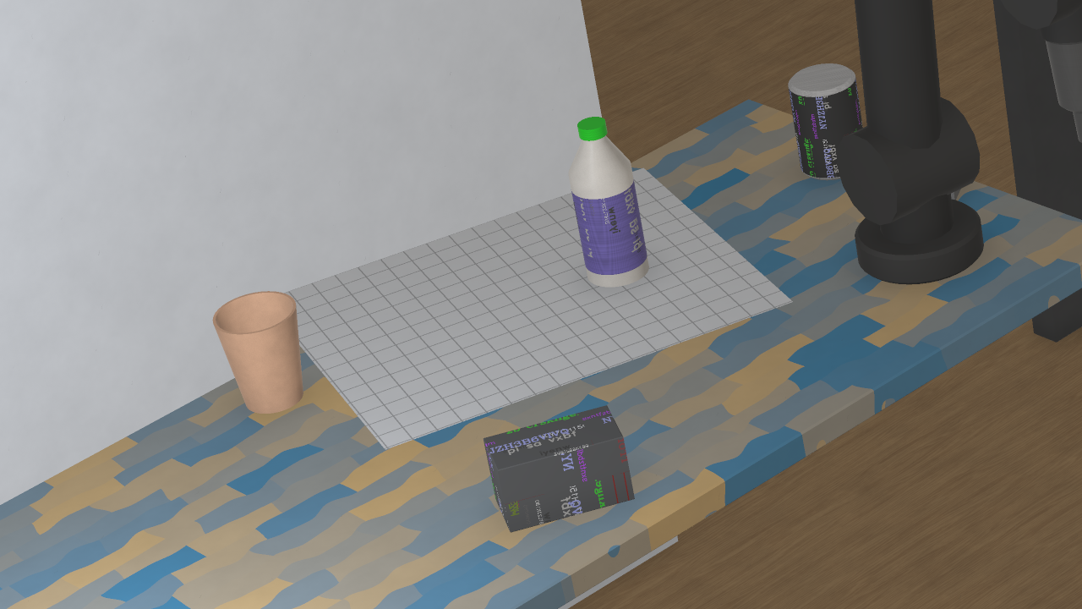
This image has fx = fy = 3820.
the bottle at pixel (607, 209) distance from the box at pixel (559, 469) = 0.4 metres
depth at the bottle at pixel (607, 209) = 4.0 metres
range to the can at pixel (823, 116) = 4.1 metres
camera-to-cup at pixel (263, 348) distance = 3.9 metres
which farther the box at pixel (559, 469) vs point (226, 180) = point (226, 180)
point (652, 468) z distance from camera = 3.7 metres
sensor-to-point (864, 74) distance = 3.9 metres
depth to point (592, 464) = 3.7 metres
